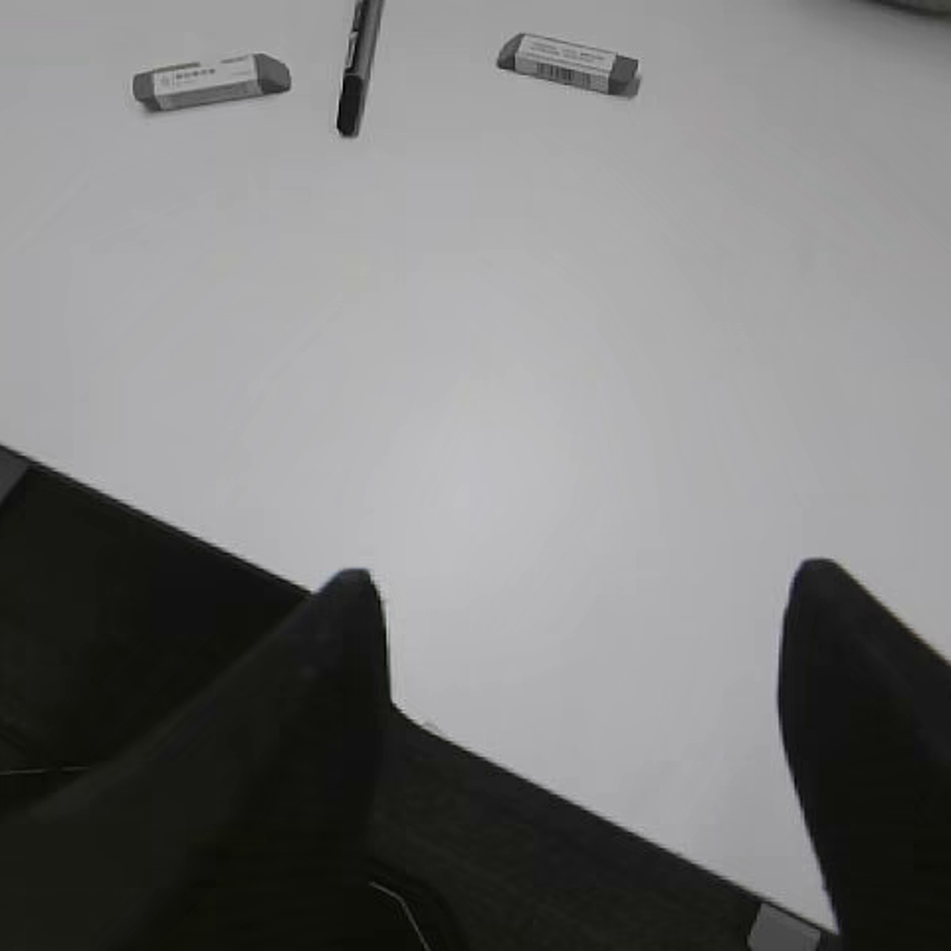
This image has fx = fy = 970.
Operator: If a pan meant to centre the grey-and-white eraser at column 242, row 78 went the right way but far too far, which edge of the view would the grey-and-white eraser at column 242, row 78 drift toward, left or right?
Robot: right
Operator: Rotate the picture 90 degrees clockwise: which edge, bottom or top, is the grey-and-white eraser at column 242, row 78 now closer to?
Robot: top
